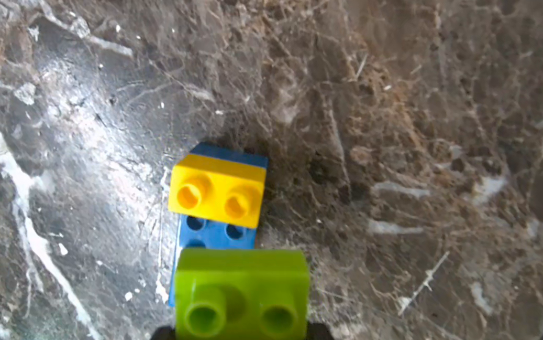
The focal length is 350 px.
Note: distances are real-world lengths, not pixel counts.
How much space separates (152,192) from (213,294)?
0.091m

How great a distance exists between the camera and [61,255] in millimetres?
170

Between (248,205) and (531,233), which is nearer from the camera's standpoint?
(248,205)

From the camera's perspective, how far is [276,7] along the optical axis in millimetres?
141

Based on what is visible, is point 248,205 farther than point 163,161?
No

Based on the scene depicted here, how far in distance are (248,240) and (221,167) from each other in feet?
0.106

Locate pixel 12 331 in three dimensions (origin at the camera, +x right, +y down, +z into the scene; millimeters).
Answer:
(-138, 79, 181)

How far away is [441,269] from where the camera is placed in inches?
6.54

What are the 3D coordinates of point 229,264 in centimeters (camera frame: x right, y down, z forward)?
(-1.0, 2.1, 8.6)

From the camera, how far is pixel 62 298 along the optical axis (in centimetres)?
17.6

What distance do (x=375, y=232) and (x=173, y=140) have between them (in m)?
0.097

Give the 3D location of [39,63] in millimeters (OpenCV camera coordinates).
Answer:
(-105, -45, 148)

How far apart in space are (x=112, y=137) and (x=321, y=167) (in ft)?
0.311

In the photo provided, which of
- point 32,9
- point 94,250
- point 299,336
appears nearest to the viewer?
point 299,336

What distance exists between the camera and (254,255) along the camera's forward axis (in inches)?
3.52

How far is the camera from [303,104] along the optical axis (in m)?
0.150

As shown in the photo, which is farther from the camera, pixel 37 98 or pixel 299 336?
pixel 37 98

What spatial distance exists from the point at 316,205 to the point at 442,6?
0.295 ft

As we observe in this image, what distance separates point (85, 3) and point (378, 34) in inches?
4.89

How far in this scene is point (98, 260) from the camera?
0.170m

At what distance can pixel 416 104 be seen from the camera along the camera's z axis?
15.0cm

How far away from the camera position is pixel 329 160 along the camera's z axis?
0.510 ft

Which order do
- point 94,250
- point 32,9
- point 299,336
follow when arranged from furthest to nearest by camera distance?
point 94,250 > point 32,9 > point 299,336
